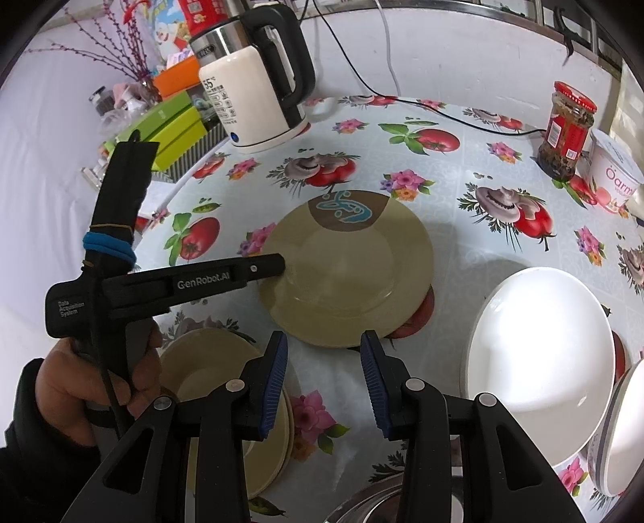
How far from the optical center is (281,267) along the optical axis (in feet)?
0.671

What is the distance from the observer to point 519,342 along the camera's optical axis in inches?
4.25

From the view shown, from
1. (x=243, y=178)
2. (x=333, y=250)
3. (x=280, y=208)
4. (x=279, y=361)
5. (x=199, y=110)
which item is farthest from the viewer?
(x=199, y=110)

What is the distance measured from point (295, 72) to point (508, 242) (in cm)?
32.5

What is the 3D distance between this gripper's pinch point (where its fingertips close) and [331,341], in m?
0.044

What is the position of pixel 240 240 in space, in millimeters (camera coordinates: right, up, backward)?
(-90, 37, -265)

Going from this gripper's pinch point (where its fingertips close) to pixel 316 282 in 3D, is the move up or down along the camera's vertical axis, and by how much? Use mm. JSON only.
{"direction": "up", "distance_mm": 30}

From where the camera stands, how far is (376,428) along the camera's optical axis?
0.475 feet

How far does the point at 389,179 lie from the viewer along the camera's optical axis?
0.258 metres

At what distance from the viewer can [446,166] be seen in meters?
0.251

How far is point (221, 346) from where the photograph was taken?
0.597 feet

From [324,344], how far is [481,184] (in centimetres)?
24.2

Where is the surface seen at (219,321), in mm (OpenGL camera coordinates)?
(-98, -46, -220)

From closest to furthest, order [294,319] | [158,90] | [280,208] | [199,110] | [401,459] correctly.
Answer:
[401,459] → [294,319] → [280,208] → [199,110] → [158,90]

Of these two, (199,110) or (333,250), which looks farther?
(199,110)

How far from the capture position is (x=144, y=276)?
9.3cm

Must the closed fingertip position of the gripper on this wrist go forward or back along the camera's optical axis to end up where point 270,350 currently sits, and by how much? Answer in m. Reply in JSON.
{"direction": "back", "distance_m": 0.027}

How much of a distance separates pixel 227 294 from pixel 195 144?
36.7 centimetres

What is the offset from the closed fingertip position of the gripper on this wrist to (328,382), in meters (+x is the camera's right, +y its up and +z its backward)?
(0.004, -0.043, -0.041)

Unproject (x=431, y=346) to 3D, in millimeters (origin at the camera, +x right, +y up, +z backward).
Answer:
(80, -54, -163)

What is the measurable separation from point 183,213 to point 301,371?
0.299 meters

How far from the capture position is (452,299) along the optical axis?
0.578ft

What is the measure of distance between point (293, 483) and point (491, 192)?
33.4 cm

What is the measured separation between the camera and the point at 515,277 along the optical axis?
0.335ft

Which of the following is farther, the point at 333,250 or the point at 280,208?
the point at 280,208

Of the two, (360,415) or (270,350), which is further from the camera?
(360,415)

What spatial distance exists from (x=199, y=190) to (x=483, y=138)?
450 mm
